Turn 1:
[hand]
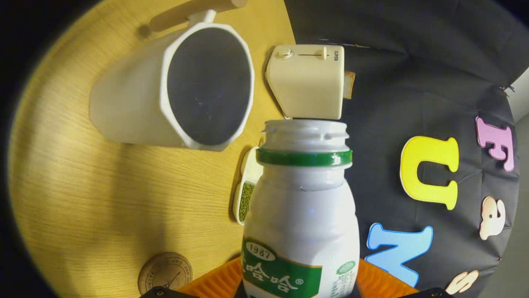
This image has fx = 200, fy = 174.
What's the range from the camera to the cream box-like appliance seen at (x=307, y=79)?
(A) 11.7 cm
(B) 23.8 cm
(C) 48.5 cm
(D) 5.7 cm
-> C
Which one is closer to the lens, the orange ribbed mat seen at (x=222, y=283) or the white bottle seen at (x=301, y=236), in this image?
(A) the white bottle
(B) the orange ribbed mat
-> A
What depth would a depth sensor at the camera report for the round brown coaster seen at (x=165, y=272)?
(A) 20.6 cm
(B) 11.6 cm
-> A
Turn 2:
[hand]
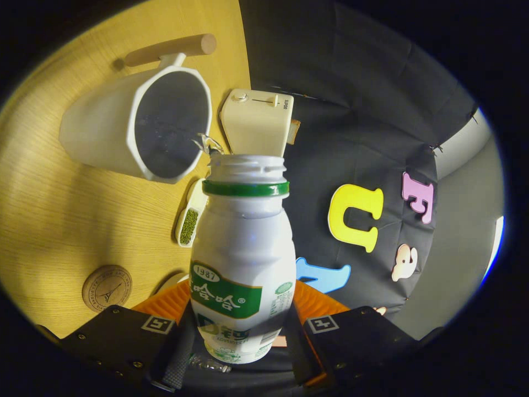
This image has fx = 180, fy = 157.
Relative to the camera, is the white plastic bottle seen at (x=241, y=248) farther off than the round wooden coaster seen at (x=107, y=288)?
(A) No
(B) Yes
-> A
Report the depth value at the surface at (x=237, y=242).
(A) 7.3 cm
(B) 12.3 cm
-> A
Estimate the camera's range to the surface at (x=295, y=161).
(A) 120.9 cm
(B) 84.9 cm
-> B
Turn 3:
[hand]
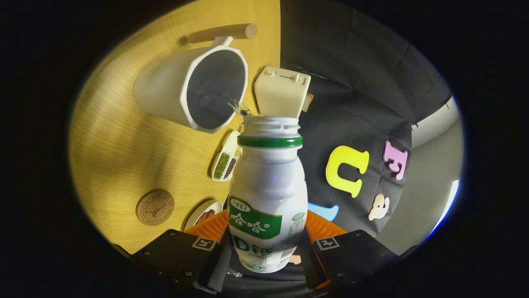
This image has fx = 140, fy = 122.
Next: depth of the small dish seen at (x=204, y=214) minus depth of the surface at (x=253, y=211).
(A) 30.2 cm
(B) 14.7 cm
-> A
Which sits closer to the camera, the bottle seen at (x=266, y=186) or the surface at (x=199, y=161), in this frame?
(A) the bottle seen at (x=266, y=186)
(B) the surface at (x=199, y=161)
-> A
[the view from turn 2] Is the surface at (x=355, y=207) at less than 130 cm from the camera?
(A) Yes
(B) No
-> A
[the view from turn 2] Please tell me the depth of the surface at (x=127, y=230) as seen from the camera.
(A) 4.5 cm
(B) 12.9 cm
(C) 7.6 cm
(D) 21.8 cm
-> D
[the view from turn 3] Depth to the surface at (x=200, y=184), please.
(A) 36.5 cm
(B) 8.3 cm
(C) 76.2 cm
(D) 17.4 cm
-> A
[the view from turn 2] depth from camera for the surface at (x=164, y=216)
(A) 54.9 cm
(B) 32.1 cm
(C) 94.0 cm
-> B
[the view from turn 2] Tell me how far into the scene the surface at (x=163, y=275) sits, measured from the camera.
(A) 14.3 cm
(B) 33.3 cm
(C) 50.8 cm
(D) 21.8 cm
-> B
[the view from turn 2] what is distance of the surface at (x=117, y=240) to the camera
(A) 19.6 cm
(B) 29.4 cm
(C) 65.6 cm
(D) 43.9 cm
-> A
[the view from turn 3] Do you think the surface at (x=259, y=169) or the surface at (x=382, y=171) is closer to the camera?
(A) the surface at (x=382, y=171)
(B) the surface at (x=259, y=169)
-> B
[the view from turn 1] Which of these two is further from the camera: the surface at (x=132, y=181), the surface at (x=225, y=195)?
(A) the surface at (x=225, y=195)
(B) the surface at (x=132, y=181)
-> A
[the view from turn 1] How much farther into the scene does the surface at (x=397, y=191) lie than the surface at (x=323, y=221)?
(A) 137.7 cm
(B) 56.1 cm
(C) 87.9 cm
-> B
